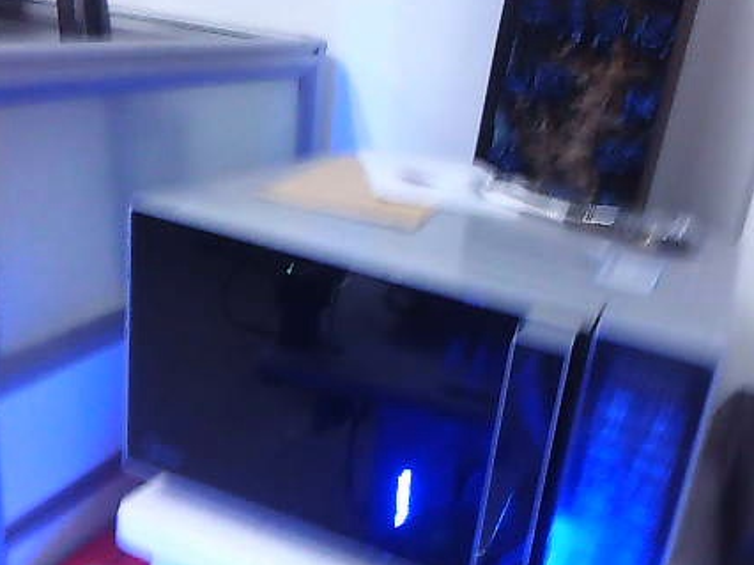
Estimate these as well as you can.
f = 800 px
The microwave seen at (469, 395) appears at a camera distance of 57 centimetres.
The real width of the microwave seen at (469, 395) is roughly 29 centimetres.
